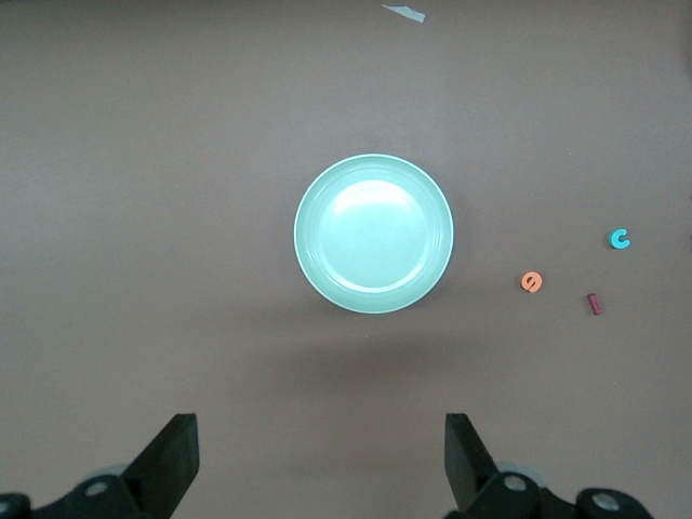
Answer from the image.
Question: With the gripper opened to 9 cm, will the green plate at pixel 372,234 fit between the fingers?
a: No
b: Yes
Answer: a

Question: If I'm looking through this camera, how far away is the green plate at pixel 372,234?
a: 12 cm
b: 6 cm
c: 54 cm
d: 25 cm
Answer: c

